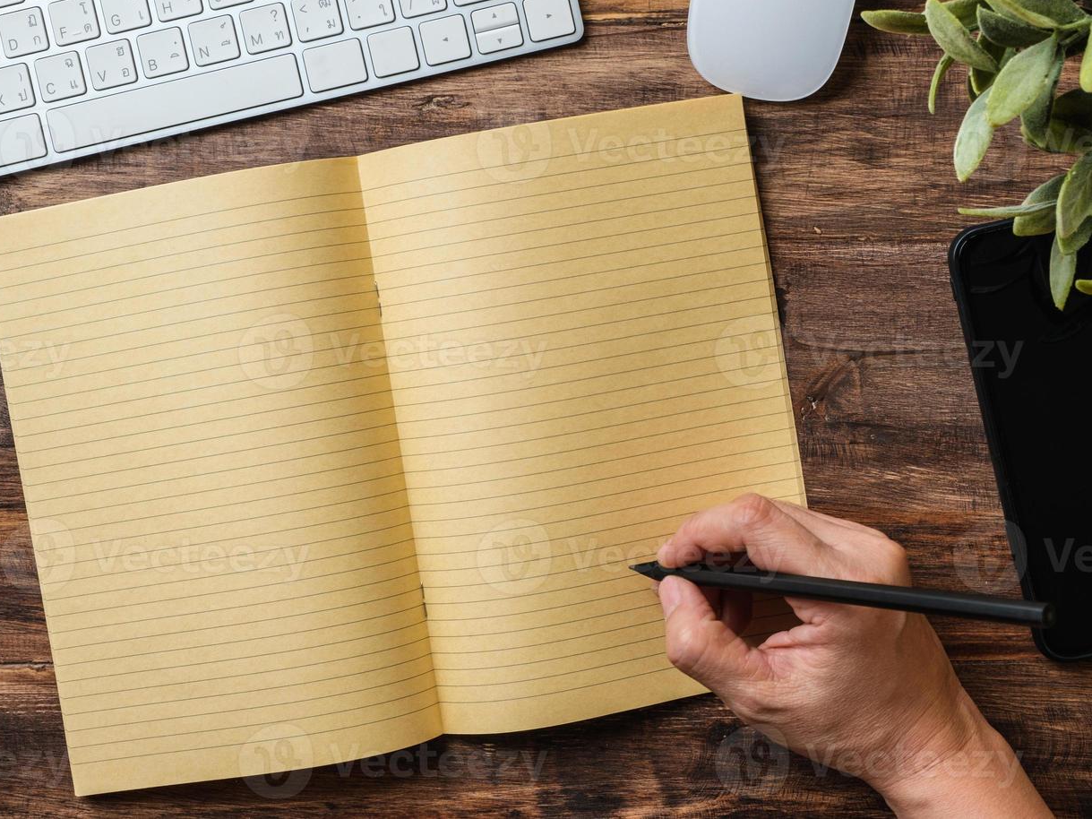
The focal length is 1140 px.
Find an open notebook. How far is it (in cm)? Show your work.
Position in the image: (387, 432)
Edges: (44, 577), (769, 274)
Size in the image = sqrt((769 - 44)^2 + (577 - 274)^2) = 786 px
Physical size: about 29.6 cm
Distance from the camera = focal length * physical size / size in the image = 1140 * 29.6 / 786 = 42.9 cm
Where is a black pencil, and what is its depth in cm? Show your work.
Position in the image: (861, 593)
Edges: (631, 569), (1054, 616)
Size in the image = sqrt((1054 - 631)^2 + (616 - 569)^2) = 426 px
Physical size: about 13.1 cm
Distance from the camera = focal length * physical size / size in the image = 1140 * 13.1 / 426 = 35.1 cm
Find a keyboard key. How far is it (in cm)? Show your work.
Position in the image: (175, 101)
Edges: (51, 133), (298, 75)
Size in the image = sqrt((298 - 51)^2 + (133 - 75)^2) = 254 px
Physical size: about 9.5 cm
Distance from the camera = focal length * physical size / size in the image = 1140 * 9.5 / 254 = 42.6 cm
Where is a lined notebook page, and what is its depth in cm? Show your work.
Position in the image: (575, 392)
Edges: (538, 723), (601, 117)
Size in the image = sqrt((601 - 538)^2 + (723 - 117)^2) = 609 px
Physical size: about 23.0 cm
Distance from the camera = focal length * physical size / size in the image = 1140 * 23.0 / 609 = 43.1 cm
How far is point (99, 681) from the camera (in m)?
0.44
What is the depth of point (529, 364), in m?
0.43
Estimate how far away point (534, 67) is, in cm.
44.2
